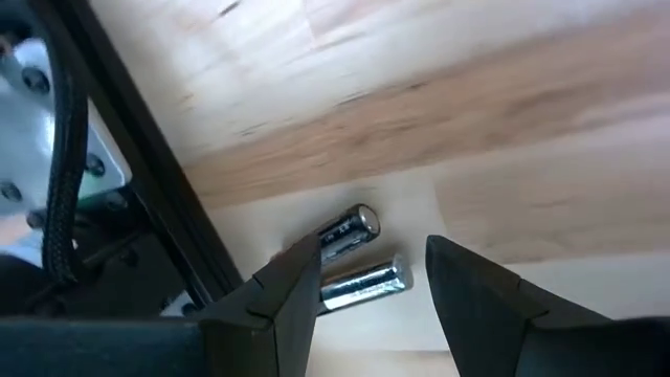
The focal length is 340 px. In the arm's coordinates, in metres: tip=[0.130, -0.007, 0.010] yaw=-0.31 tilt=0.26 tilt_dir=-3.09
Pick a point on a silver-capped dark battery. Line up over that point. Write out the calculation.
Silver-capped dark battery: at (354, 228)
Spot straight below the gripper: (374, 233)
Error right in the picture: about -0.007 m
Error up in the picture: about 0.002 m
Picture right, in the arm's axes = (cos(yaw), sin(yaw)) = (cos(-0.31), sin(-0.31)) = (0.952, -0.305)
Picture up, in the arm's axes = (-sin(yaw), cos(yaw)) = (0.305, 0.952)
Move = error right * picture right + error up * picture up = -0.007 * (0.952, -0.305) + 0.002 * (0.305, 0.952) = (-0.006, 0.004) m
New position = tip + move = (0.130, -0.007) + (-0.006, 0.004) = (0.124, -0.003) m
Length of the move = sqrt((-0.006)^2 + 0.004^2) = 0.007 m
Lined up to begin with (within 0.02 m)? 0.007 < 0.02, so yes
